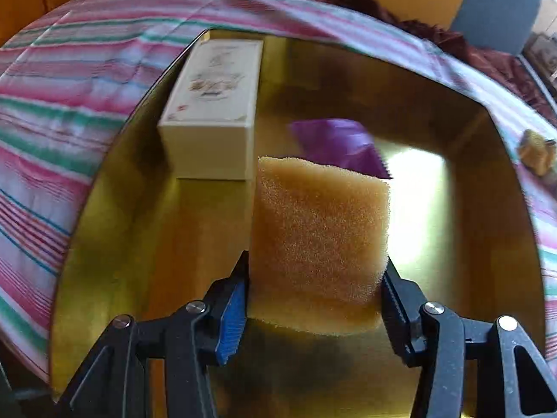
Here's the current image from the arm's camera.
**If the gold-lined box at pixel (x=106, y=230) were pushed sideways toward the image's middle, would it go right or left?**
right

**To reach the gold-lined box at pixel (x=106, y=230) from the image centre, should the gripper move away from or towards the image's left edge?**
towards

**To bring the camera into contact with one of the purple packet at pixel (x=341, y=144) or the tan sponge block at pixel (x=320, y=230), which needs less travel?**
the tan sponge block

